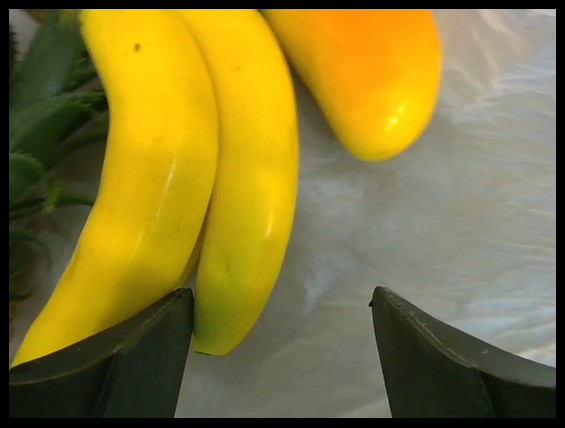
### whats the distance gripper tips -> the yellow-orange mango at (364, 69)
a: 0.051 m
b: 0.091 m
b

